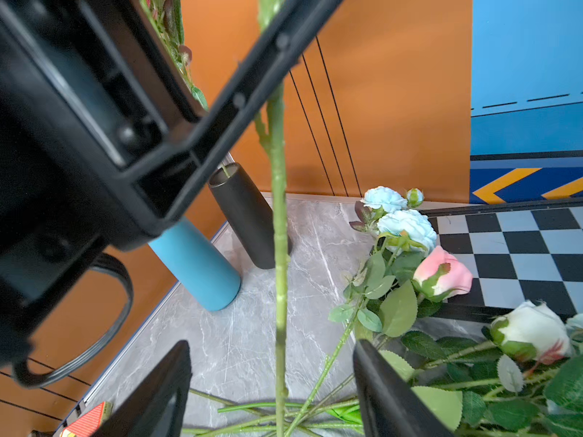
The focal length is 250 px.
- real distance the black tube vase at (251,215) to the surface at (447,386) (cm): 33.7
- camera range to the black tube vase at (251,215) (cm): 44.6
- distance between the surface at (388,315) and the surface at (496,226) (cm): 20.0
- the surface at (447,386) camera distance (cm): 27.1
